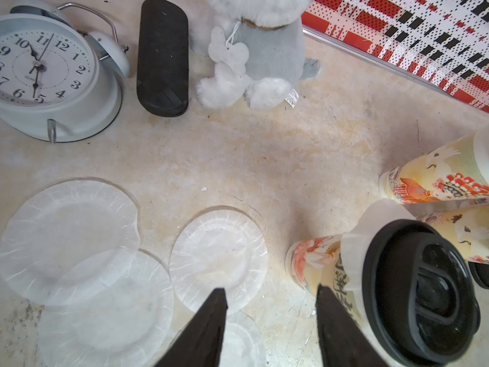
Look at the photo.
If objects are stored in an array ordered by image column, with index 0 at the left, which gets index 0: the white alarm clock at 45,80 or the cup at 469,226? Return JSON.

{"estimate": "the white alarm clock"}

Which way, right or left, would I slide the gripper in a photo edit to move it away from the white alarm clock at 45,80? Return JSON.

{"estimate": "right"}

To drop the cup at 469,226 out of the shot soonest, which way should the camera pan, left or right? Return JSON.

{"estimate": "left"}

